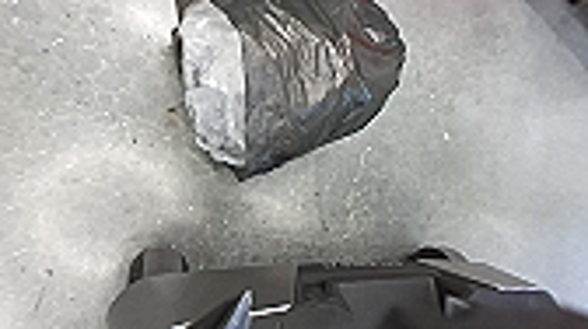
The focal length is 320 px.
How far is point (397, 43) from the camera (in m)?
0.52
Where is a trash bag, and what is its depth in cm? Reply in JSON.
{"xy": [299, 78], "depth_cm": 40.7}
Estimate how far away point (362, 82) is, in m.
0.47
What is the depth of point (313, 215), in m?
0.66
